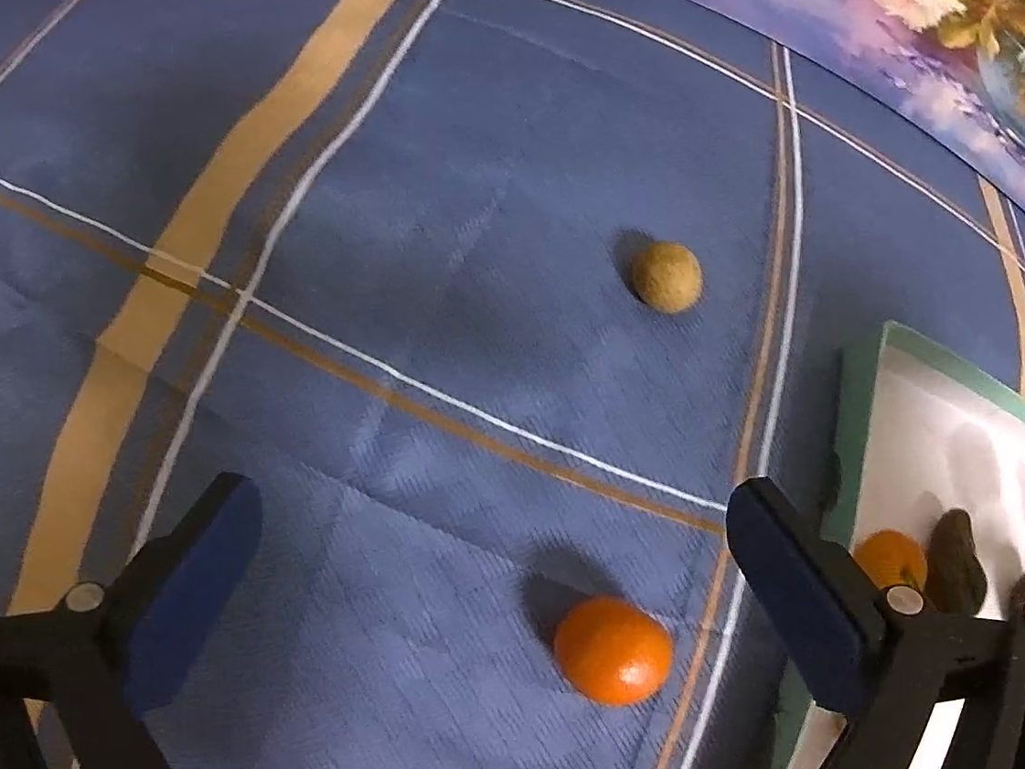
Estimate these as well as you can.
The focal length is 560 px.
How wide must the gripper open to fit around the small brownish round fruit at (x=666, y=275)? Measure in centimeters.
approx. 2.8 cm
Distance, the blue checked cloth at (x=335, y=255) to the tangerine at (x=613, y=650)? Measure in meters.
approx. 0.158 m
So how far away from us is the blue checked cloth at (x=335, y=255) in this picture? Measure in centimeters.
approx. 19.6 cm
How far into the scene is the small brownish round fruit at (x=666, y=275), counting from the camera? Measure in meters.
approx. 0.192 m
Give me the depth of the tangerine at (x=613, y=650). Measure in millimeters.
approx. 130 mm
